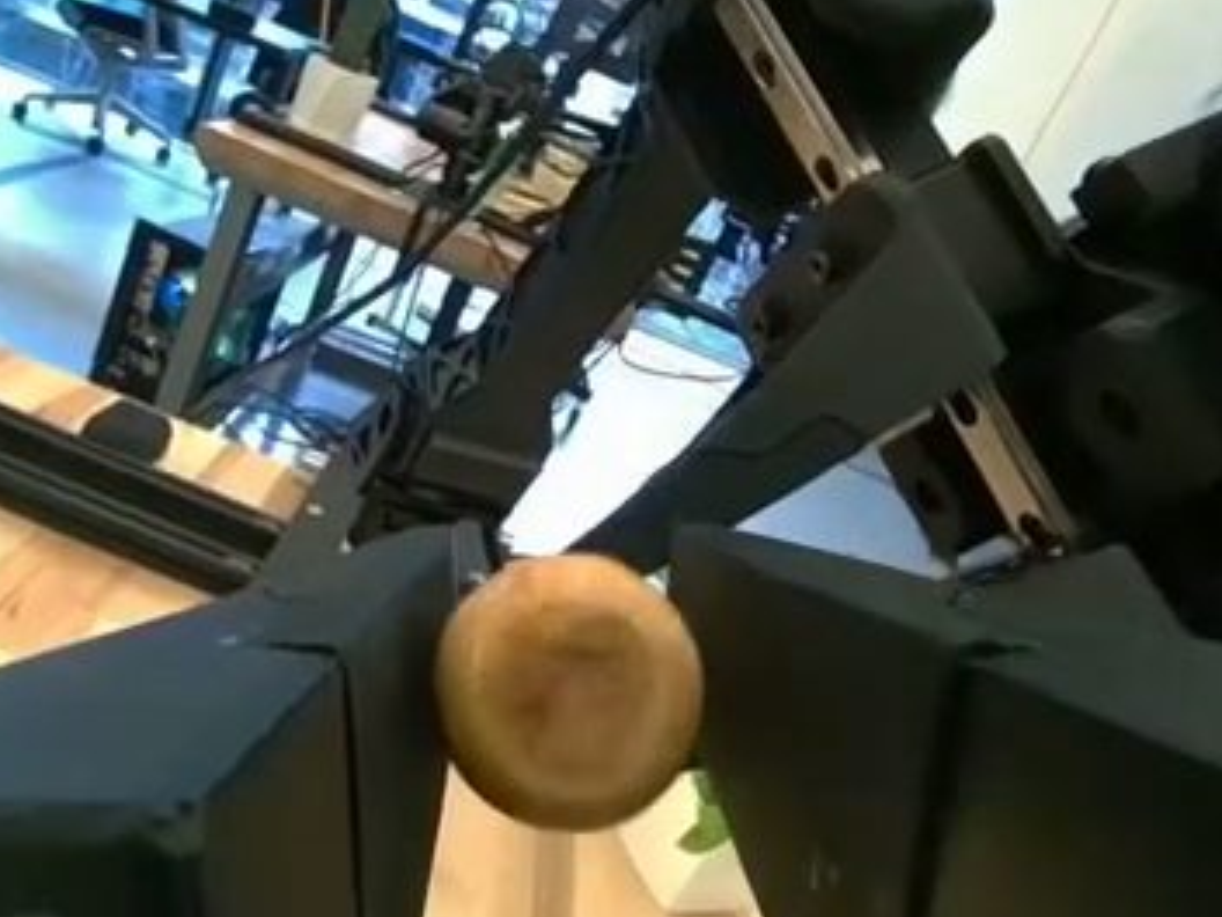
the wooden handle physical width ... 2.0 cm
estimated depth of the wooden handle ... 8.2 cm
